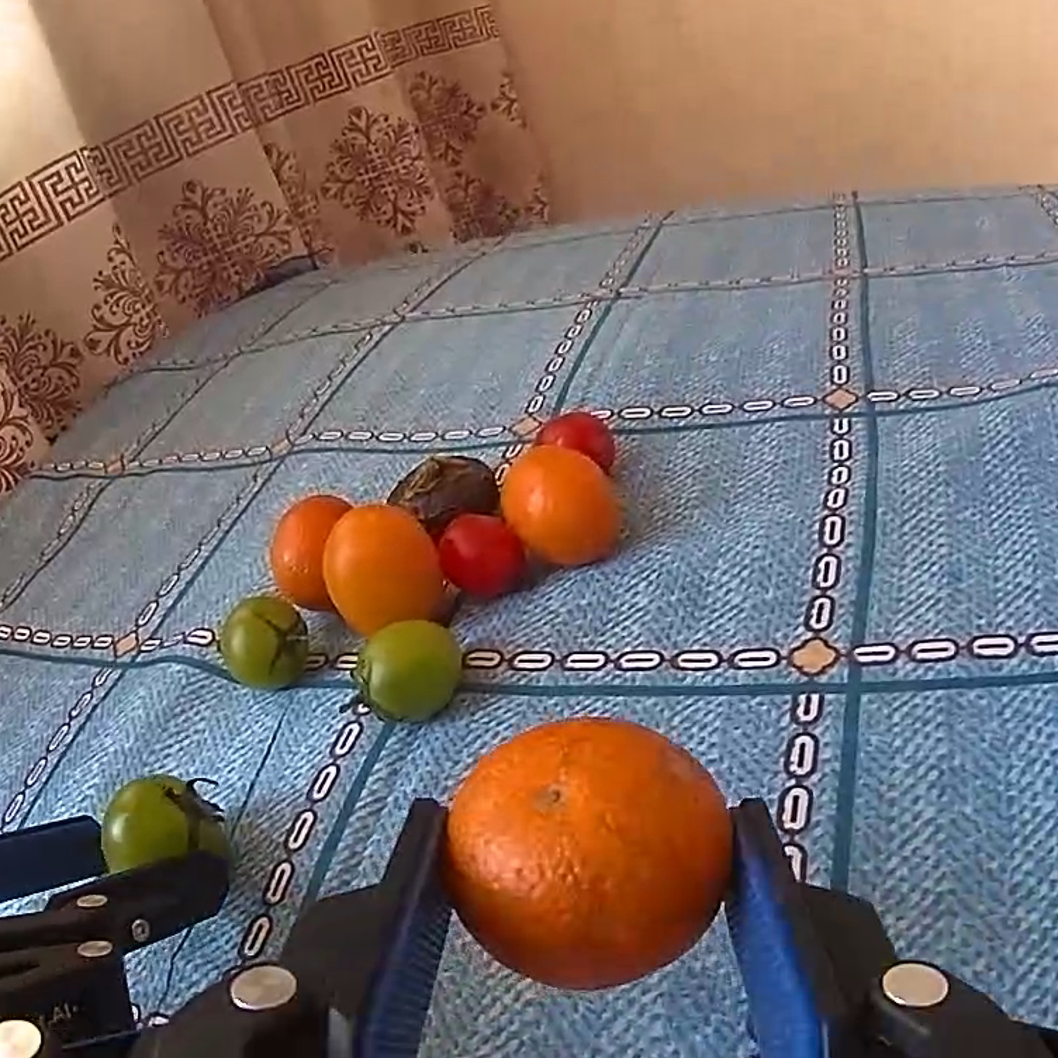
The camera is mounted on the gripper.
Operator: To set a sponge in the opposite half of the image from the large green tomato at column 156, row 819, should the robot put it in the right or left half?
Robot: right
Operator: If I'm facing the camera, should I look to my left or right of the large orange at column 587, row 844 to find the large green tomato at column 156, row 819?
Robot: right
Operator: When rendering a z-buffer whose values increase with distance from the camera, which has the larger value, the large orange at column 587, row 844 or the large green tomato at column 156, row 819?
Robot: the large green tomato
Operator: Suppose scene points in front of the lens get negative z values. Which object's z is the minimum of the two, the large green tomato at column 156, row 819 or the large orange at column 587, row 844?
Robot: the large green tomato
